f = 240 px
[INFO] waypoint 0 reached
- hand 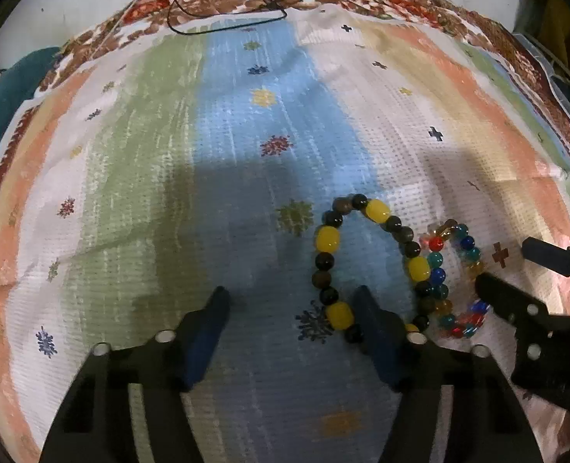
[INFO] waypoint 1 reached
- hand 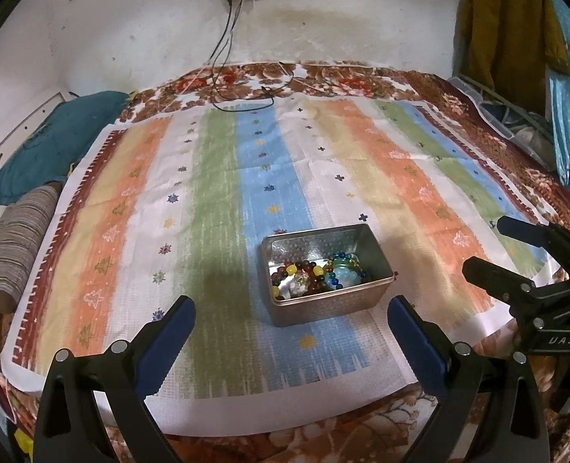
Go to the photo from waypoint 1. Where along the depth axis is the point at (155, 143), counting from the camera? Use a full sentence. The point at (155, 143) has a depth from the camera of 57.4 cm.
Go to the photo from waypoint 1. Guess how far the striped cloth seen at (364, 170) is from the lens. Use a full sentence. Looking through the camera, the striped cloth seen at (364, 170) is about 47.9 cm away.
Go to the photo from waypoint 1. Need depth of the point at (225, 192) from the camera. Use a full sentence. The photo places the point at (225, 192) at a depth of 43.5 cm.
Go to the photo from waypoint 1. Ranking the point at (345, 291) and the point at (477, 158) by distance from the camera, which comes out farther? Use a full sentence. Seen from the camera, of the point at (345, 291) and the point at (477, 158) the further one is the point at (477, 158).
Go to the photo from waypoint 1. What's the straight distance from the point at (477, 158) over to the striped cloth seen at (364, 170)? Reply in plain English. Straight-line distance, the point at (477, 158) to the striped cloth seen at (364, 170): 49.4 cm.
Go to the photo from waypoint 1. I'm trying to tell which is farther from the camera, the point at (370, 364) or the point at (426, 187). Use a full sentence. From the camera's viewpoint, the farther of the point at (370, 364) and the point at (426, 187) is the point at (426, 187).
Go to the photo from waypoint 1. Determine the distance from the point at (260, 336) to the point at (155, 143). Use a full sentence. As the crow flies, the point at (260, 336) to the point at (155, 143) is 59.6 cm.
